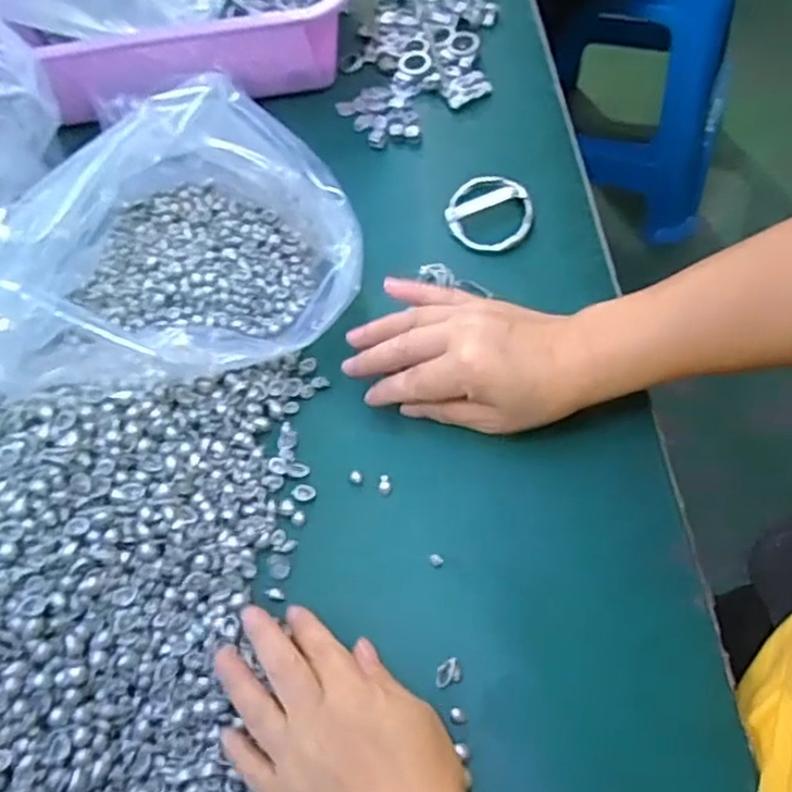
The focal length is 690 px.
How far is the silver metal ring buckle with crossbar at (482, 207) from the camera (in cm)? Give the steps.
Edges: (443, 215), (534, 215)
Physical size ≈ 6.5 cm
Apparent size = 534 − 443 = 91 px
Depth = focal length × physical size / apparent size = 690 × 6.5 / 91 = 49.3 cm
